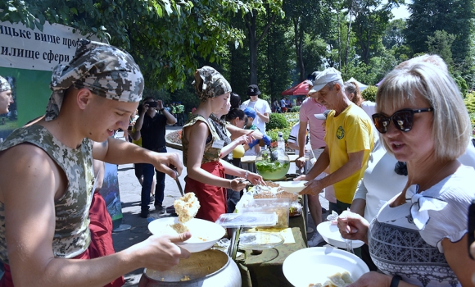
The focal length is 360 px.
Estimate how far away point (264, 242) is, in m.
2.20
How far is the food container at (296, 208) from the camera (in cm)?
269.9
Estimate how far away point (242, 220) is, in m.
2.12
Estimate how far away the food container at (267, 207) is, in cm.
248.6
